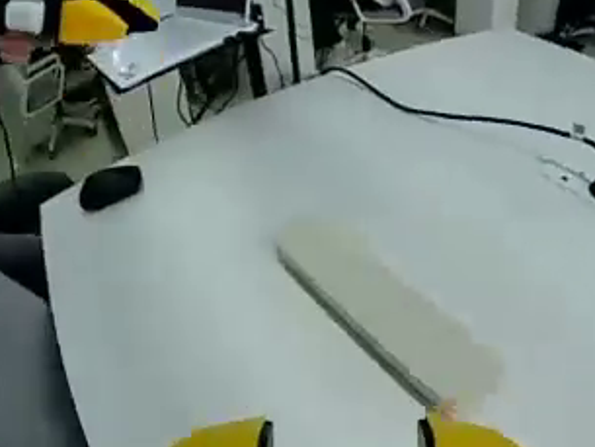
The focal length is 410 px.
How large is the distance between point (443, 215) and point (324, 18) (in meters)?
2.219

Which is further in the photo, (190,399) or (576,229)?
(576,229)

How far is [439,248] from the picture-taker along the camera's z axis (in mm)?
387

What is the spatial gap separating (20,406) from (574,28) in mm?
5002

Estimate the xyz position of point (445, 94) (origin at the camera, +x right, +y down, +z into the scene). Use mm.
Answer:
(251, -225, 655)

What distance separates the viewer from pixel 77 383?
1.057ft

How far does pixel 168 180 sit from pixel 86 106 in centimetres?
285.0

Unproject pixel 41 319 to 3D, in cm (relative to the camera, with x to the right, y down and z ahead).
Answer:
(-28.3, 10.0, 38.2)

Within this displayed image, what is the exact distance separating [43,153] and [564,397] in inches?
129.28

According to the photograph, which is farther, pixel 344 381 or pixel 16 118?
pixel 16 118

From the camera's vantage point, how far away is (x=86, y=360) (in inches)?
13.50

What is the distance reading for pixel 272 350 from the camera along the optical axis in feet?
1.083

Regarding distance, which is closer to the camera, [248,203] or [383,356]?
[383,356]

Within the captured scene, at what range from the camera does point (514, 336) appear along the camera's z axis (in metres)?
0.299

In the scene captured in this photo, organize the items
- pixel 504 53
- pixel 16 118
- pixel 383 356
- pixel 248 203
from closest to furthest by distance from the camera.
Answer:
pixel 383 356 < pixel 248 203 < pixel 504 53 < pixel 16 118

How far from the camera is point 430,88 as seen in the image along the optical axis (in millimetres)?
677

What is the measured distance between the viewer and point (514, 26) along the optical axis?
10.878ft

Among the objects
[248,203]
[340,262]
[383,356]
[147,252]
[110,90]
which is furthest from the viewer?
[110,90]

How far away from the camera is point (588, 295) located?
0.312 m

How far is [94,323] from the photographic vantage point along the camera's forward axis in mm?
377

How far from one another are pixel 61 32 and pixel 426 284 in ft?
1.160

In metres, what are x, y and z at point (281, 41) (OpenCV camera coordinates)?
(-0.098, -0.970, 2.059)

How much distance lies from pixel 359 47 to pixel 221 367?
2.584 metres
